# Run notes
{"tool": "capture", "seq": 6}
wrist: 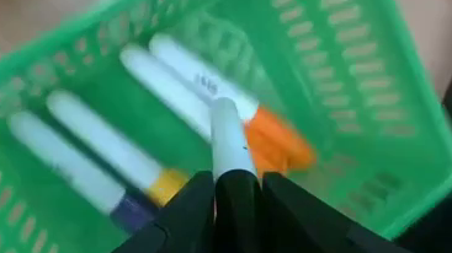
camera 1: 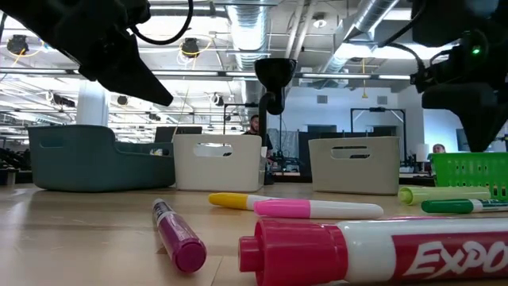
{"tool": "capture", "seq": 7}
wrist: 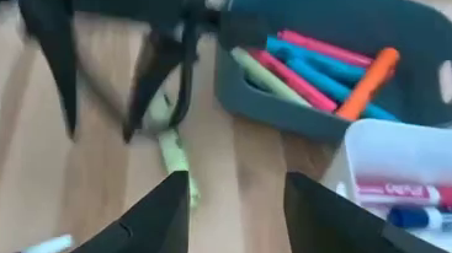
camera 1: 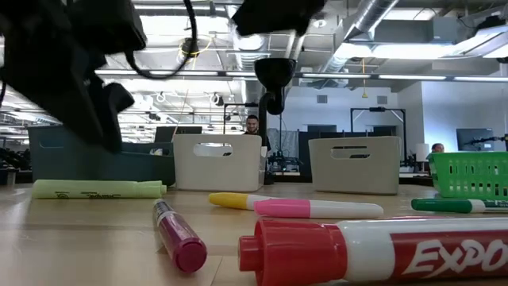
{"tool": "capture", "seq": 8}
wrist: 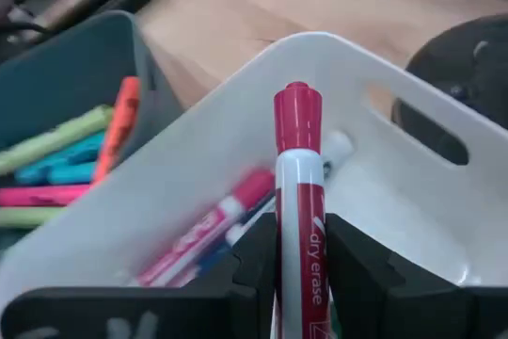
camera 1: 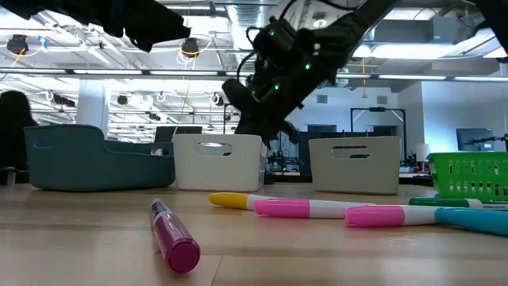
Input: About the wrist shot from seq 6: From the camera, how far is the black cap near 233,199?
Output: 9.5 cm
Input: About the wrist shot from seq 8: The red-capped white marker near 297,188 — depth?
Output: 9.3 cm
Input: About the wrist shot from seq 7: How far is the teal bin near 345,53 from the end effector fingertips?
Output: 31.9 cm
